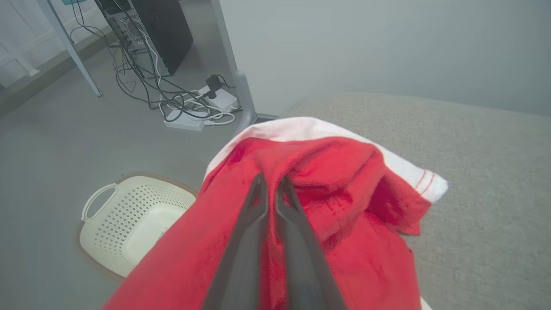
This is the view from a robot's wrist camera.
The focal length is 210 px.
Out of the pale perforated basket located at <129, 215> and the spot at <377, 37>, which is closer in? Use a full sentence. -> Of the pale perforated basket located at <129, 215> and the spot at <377, 37>, the shallower in depth is the spot at <377, 37>.
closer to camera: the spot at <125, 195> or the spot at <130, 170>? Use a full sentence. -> Between the spot at <125, 195> and the spot at <130, 170>, the lens is nearest to the spot at <125, 195>.
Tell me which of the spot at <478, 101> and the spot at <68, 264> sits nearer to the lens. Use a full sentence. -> Between the spot at <68, 264> and the spot at <478, 101>, the nearer to the camera turns out to be the spot at <478, 101>.
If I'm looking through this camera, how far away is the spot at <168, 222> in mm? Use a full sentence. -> From the lens, the spot at <168, 222> is about 644 mm away.
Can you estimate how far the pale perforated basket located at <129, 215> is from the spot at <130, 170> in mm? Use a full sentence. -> Going straight from the spot at <130, 170> to the pale perforated basket located at <129, 215> covers 263 mm.
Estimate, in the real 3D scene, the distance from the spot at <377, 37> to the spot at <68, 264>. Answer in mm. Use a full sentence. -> distance from the spot at <377, 37> to the spot at <68, 264> is roughly 1055 mm
